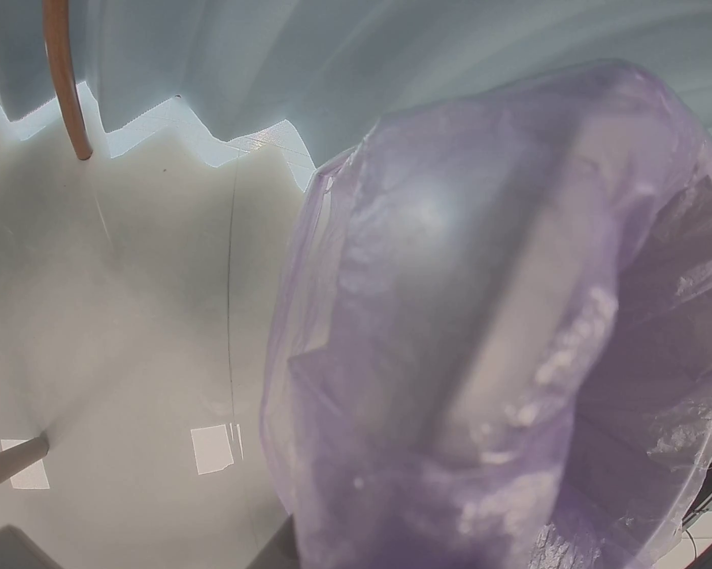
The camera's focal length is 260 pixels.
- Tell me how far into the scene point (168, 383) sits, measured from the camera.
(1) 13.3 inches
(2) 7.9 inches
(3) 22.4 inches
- 1
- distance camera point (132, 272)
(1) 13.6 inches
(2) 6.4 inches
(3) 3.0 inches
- 1
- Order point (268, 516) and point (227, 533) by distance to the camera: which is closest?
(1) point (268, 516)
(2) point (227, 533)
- 2
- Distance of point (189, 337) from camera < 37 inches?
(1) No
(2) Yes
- 2
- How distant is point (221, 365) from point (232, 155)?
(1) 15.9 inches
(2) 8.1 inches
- 1
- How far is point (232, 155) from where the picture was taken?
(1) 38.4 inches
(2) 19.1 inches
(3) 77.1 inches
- 2
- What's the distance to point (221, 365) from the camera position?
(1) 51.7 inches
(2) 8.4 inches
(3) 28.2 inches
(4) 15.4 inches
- 4
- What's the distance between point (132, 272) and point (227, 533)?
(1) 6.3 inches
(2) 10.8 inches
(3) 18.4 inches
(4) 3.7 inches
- 3
